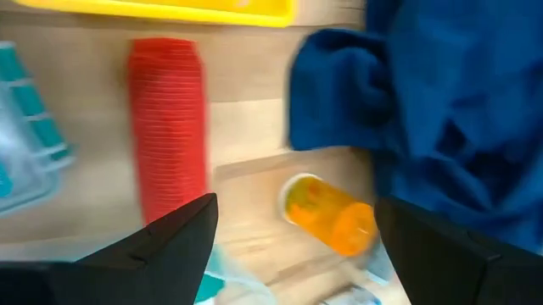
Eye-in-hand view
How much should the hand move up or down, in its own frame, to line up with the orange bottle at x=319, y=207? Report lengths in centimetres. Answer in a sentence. In the tool frame, the vertical correction needed to align with the orange bottle at x=319, y=207 is 4.7 centimetres down.
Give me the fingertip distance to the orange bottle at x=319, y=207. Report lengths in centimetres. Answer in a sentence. The straight-line distance between the gripper tips and the orange bottle at x=319, y=207 is 9.2 centimetres.
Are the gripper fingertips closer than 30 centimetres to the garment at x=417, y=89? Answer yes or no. yes
